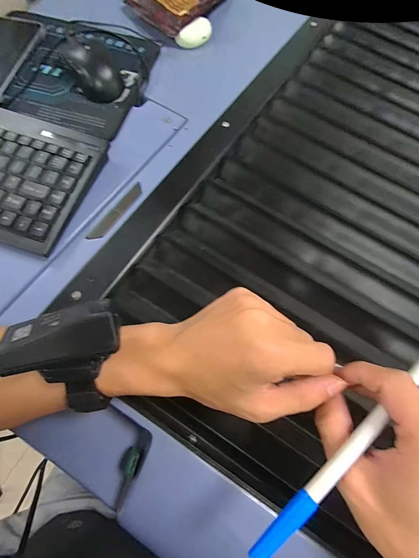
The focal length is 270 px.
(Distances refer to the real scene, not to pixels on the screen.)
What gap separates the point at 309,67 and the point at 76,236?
41.6 cm

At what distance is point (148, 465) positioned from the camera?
21.9 cm

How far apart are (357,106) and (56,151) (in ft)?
1.33

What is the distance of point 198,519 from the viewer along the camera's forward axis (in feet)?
0.70

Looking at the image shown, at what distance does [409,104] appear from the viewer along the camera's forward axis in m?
0.40

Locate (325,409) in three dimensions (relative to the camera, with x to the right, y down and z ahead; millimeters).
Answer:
(80, 89, 186)

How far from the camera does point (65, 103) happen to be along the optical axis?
0.35 metres

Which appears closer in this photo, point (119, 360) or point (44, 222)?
point (119, 360)

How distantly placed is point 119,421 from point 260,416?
137 millimetres

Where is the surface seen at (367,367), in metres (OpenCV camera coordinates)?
(0.104, 0.059, 0.179)

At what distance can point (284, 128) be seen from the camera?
14.45 inches

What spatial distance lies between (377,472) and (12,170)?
0.40 m

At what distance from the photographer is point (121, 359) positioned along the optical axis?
19.1cm

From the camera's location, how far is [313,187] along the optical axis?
342mm

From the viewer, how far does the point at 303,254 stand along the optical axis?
1.011 ft

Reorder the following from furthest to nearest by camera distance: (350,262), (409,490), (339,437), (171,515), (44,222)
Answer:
(350,262)
(44,222)
(171,515)
(339,437)
(409,490)

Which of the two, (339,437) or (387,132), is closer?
(339,437)

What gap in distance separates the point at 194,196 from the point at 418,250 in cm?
27.1

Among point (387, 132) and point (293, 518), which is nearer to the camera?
point (293, 518)

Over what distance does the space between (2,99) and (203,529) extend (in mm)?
507

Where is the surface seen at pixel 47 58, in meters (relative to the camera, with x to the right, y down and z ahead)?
(-0.224, -0.304, 0.375)

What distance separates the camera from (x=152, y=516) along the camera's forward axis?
21.6 cm

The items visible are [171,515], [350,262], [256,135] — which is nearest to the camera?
[171,515]
